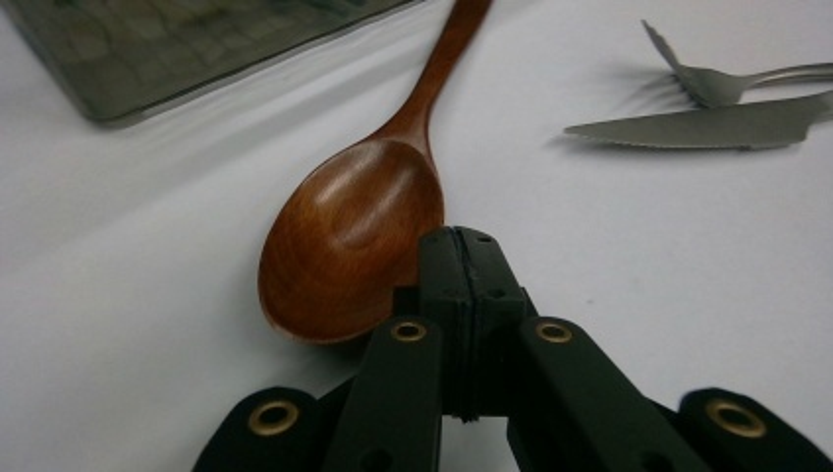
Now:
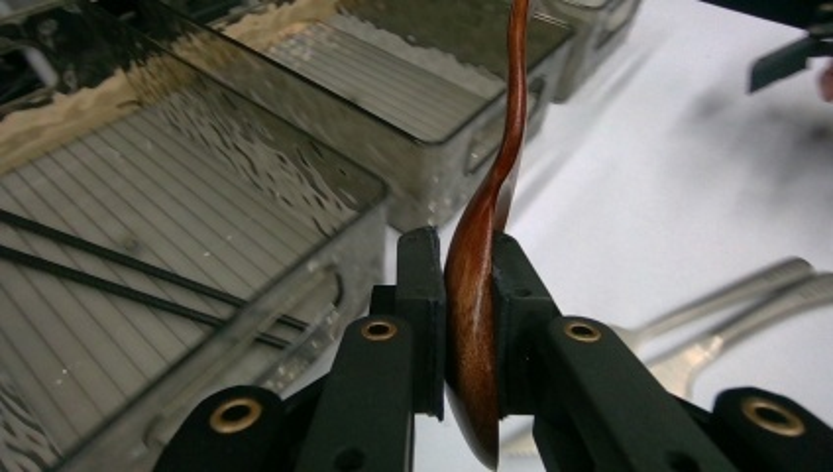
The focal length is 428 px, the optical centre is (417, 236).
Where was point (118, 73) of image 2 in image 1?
out of view
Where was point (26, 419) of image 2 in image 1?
out of view
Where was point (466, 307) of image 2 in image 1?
moved
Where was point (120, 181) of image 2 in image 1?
out of view
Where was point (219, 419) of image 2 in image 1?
on the gripper
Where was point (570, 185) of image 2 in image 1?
out of view
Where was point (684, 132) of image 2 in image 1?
out of view
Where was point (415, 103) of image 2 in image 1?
out of view
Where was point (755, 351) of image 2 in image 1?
out of view
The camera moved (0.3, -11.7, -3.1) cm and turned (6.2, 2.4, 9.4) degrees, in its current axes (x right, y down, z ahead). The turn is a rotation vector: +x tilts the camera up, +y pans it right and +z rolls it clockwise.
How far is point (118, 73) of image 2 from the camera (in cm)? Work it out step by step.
Same point in image 1: out of view, so can't triangulate
Estimated depth ≈ 30.0 cm
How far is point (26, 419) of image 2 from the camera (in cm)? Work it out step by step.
Same point in image 1: out of view, so can't triangulate
Estimated depth ≈ 17.7 cm
